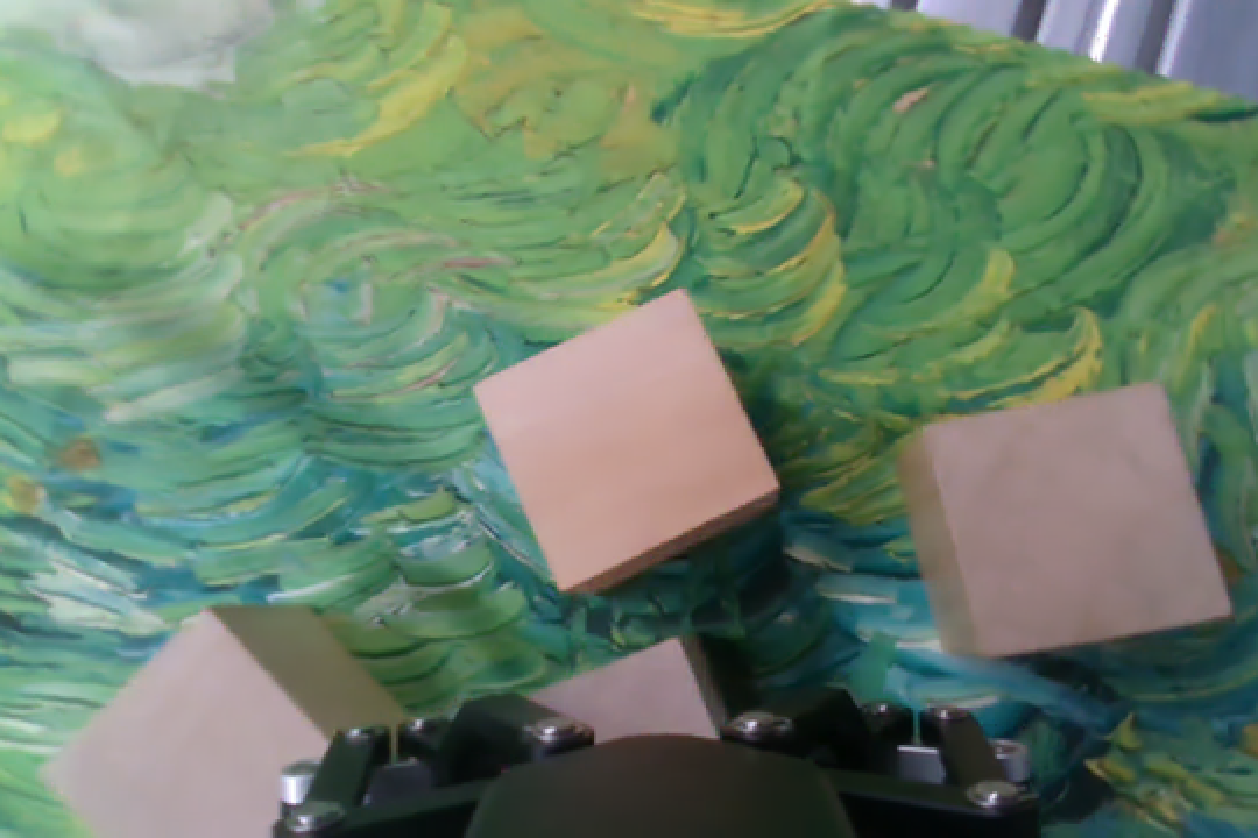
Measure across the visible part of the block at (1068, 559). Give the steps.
Actual size ≈ 5.6 cm
Edge pixels: (1040, 405), (1084, 644)
Apparent size = sqrt((1084 - 1040)^2 + (644 - 405)^2) = 243 px
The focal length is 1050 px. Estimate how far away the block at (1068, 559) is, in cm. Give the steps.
Distance = focal length * actual size / apparent size = 1050 * 5.6 / 243 = 24.2 cm
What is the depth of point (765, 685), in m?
0.301
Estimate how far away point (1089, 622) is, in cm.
24.4
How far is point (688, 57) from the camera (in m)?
0.342
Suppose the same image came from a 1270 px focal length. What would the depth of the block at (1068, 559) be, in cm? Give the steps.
Distance = focal length * actual size / apparent size = 1270 * 5.6 / 243 = 29.3 cm
